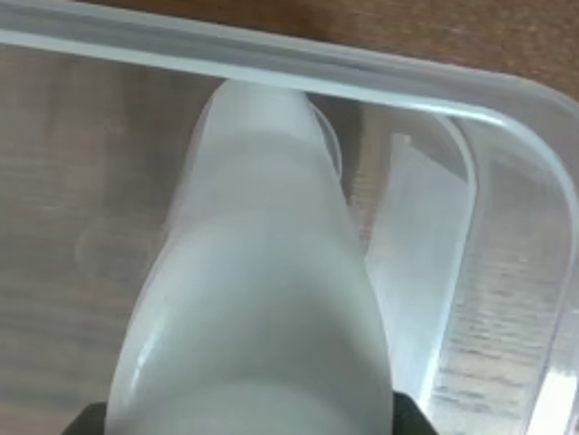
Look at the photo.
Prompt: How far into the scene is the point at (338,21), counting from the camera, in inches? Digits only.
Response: 7.4

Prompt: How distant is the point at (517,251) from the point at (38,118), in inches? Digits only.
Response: 5.4

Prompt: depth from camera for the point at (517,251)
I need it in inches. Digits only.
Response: 8.3

